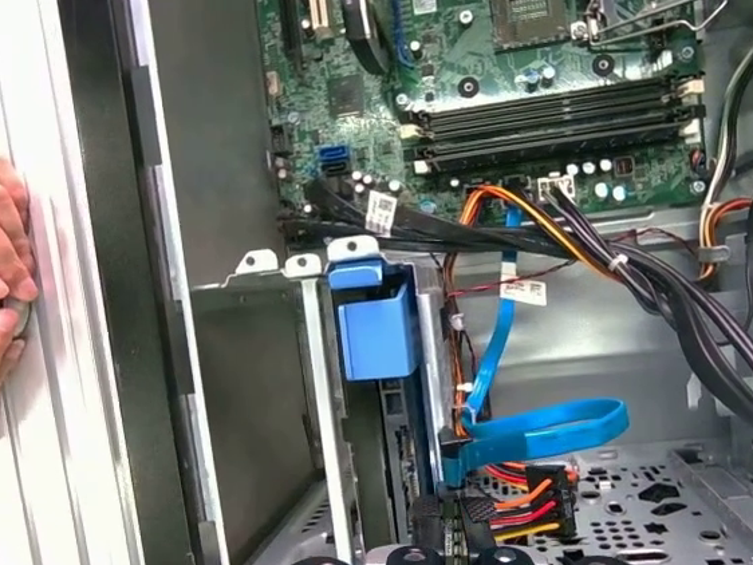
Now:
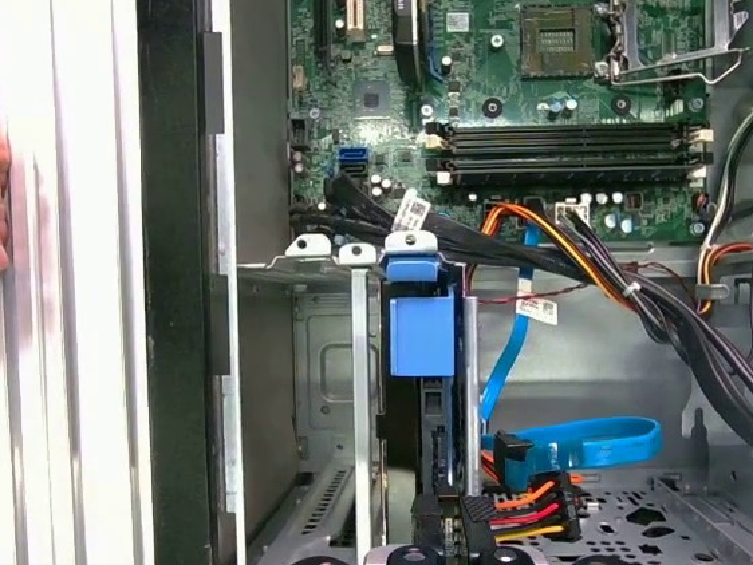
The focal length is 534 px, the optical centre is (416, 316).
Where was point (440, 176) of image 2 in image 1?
[417, 165]
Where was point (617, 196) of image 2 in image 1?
[605, 163]
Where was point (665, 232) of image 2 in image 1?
[663, 194]
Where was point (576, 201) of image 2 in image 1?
[560, 174]
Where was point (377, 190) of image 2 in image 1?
[359, 187]
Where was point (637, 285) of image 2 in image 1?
[623, 258]
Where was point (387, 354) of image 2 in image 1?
[342, 359]
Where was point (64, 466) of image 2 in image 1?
[109, 474]
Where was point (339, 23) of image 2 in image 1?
[305, 23]
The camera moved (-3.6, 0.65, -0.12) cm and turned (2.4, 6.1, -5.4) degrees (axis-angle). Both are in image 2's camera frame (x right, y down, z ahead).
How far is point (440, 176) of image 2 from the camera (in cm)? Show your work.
In image 1: (417, 165)
Lens distortion: small
With the camera's turn undone = (417, 165) rotated by (-2.4, -6.1, 5.4) degrees = (373, 186)
Parallax in x = 373 − 440 = -67 px
Pixels from centre = 373 − 416 = -43 px
Depth = (focal length × move right − pixels from centre × move ahead) / parallax = (534 × (-3.6) − (-43) × (-0.12)) / (-67) = (-1922.4 − 5.16) / (-67) = -1927.56 / (-67) = 28.8 cm
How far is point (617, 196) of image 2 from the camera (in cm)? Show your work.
In image 1: (605, 163)
Lens distortion: small
With the camera's turn undone = (605, 163) rotated by (-2.4, -6.1, 5.4) degrees = (553, 206)
Parallax in x = 553 − 617 = -64 px
Pixels from centre = 553 − 416 = 137 px
Depth = (focal length × move right − pixels from centre × move ahead) / parallax = (534 × (-3.6) − 137 × (-0.12)) / (-64) = (-1922.4 − (-16.44)) / (-64) = -1905.96 / (-64) = 29.8 cm
